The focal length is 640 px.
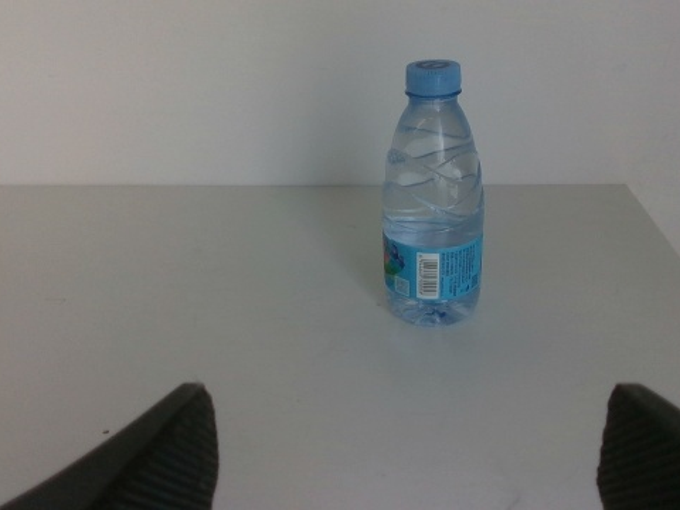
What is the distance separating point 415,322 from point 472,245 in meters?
0.064

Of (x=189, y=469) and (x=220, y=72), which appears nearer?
(x=189, y=469)

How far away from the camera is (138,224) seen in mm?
586

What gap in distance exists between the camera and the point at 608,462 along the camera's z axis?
11.4 centimetres

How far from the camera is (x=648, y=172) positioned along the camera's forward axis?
0.591 m

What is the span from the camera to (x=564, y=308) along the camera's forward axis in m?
0.429

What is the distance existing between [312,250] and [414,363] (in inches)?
6.68

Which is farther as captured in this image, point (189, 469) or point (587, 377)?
point (587, 377)

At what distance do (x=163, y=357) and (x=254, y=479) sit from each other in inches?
4.86

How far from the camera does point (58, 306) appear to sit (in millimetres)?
465

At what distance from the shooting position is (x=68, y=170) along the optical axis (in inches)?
25.90

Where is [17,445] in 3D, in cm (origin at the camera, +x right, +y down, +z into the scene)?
(-16.7, 9.9, 34.2)

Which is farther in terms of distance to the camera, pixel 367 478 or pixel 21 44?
pixel 21 44

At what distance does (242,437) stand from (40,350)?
165 millimetres

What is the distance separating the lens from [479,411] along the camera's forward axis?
34.4 centimetres

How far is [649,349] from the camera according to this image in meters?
0.383

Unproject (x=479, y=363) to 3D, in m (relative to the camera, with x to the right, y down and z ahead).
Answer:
(0.084, 0.065, 0.381)

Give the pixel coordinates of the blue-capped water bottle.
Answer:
[431,191]
